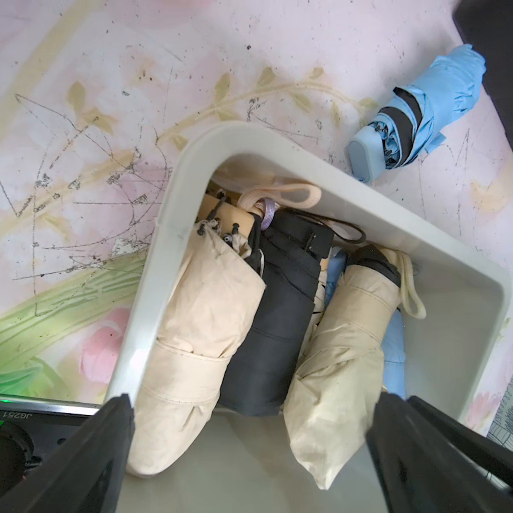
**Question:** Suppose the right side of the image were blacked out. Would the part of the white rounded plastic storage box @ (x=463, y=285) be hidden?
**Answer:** Yes.

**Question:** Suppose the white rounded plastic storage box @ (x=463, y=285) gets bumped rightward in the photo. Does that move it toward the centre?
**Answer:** No.

